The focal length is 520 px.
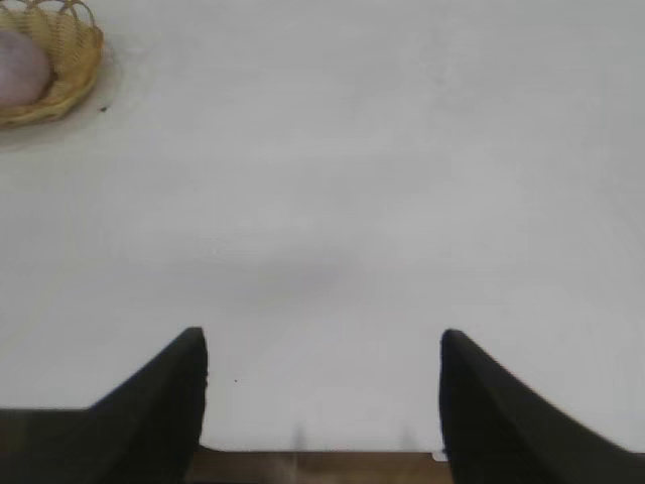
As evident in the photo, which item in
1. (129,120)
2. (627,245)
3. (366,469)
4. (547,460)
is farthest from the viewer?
(129,120)

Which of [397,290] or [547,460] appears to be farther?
[397,290]

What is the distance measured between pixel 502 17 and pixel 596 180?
16.9 centimetres

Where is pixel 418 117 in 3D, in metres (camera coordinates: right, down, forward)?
(0.071, -0.087, 0.396)

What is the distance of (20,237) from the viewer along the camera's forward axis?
0.36 m

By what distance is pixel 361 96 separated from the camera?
408 mm

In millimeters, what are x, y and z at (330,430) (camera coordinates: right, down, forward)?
(3, 113, 296)

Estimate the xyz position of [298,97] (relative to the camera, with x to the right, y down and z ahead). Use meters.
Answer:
(-0.021, -0.106, 0.410)

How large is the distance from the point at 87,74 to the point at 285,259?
0.719 feet

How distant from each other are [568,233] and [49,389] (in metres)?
0.34

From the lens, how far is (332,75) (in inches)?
16.48

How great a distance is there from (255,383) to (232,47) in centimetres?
27.8

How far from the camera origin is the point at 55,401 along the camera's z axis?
31.0cm

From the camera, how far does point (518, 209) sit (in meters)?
0.36

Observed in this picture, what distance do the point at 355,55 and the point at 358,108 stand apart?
2.16 inches

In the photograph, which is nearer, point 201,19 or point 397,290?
point 397,290

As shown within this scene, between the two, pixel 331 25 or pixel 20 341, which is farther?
pixel 331 25

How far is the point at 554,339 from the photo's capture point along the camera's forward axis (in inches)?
12.37

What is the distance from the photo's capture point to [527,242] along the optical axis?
34.5 centimetres

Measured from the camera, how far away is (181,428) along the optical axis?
4.01 inches

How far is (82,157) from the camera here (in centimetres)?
39.1

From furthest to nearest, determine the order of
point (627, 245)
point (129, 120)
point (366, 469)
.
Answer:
point (129, 120) → point (627, 245) → point (366, 469)

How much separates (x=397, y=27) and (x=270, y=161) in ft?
0.55
